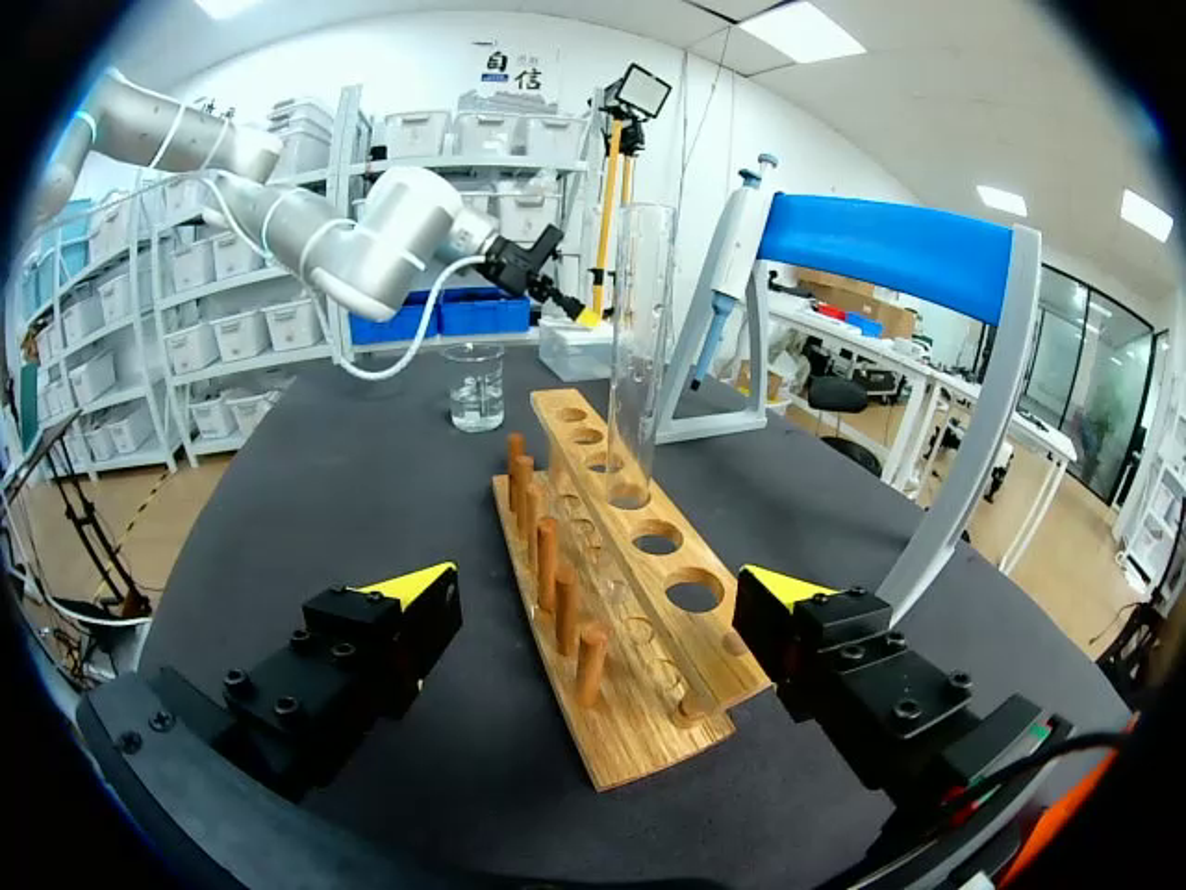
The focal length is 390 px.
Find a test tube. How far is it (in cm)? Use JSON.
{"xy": [649, 223], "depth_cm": 12.3}
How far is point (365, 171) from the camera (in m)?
1.169
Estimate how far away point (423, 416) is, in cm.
42.9
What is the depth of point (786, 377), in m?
2.548
